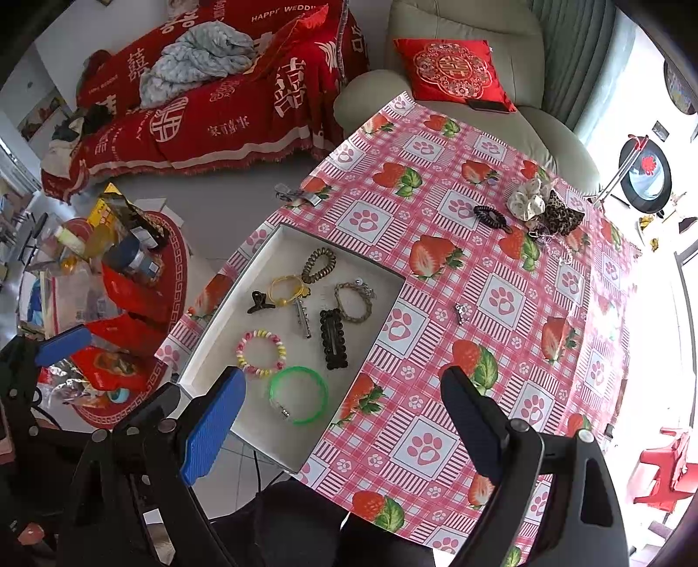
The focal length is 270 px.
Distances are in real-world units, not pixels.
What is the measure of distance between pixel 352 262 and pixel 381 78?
0.841 meters

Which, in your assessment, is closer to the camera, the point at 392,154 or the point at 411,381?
the point at 411,381

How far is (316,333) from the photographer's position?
362 millimetres

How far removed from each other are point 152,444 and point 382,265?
13.10 inches

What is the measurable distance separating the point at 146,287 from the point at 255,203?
66.8 centimetres

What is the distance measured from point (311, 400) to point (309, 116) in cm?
100.9

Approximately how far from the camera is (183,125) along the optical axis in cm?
92.1

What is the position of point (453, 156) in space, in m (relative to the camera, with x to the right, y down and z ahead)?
(0.236, -0.301, 0.479)

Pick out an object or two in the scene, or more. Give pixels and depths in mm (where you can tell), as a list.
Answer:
- beaded bracelet (261, 353)
- pink strawberry cloth (501, 348): 338 mm
- pale armchair (501, 62)
- black coil tie (491, 216)
- green bangle (298, 395)
- black clip (333, 339): 351 mm

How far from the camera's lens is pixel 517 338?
34.0 cm

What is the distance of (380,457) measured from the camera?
0.303 meters

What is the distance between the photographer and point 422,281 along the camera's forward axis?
38.3 cm

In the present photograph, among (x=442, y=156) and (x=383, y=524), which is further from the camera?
(x=442, y=156)

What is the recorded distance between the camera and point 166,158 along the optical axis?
3.554 ft

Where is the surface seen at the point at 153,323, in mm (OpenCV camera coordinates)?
(-470, 64, 549)

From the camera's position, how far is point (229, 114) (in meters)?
0.891

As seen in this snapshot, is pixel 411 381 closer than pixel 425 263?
Yes

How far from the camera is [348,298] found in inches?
14.83
